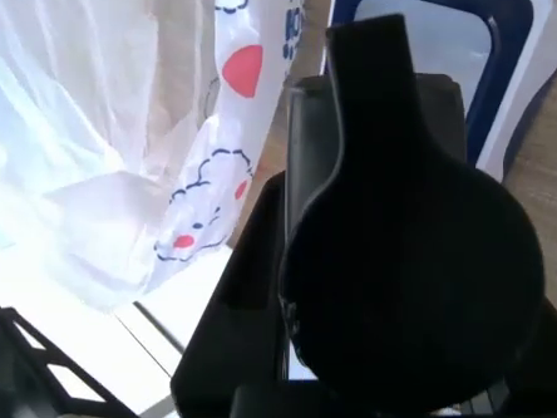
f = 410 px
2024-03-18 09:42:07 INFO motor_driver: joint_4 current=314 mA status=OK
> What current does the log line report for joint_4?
The log line reports a current of 314 mA for joint_4.
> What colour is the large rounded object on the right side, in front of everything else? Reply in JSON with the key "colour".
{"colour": "black"}
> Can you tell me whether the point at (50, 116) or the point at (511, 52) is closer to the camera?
point at (511, 52)
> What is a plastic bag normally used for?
Holding or carrying things
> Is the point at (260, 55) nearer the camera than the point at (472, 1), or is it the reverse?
point at (472, 1)
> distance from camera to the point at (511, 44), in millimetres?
134
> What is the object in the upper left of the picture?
It is a white, partly see-through plastic bag with cartoon faces printed on it.
